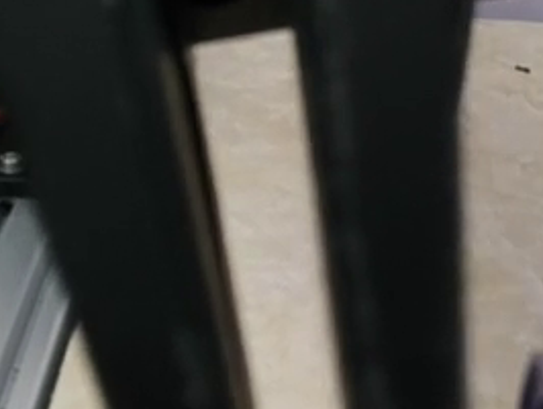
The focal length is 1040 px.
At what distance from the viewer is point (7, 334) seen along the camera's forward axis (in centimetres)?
40.1

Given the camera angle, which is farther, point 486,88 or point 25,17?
point 486,88

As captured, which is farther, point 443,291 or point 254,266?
point 254,266

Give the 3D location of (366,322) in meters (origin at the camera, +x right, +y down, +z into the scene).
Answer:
(0.006, 0.007, 0.064)

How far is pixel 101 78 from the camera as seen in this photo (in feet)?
0.21

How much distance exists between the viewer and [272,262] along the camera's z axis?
0.45 m

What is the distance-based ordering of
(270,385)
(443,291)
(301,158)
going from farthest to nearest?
(301,158) → (270,385) → (443,291)

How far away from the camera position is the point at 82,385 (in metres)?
0.38

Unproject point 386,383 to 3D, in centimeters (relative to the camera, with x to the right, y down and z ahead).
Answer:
(0.7, 1.1, 6.4)

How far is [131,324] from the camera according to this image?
65 mm

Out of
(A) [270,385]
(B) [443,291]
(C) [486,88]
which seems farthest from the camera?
(C) [486,88]

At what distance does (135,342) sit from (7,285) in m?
0.38

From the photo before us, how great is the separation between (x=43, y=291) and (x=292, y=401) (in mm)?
122

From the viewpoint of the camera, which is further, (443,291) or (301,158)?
(301,158)

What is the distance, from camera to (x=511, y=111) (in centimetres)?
58.8

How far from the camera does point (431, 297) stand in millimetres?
64

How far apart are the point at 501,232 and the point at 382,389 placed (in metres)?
0.42

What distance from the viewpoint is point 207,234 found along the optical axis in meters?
0.07

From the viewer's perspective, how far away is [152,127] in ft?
0.21

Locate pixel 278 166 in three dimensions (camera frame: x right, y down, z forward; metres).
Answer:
(0.004, -0.019, 0.524)

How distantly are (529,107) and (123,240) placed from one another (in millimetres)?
556

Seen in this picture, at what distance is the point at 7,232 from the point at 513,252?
8.97 inches
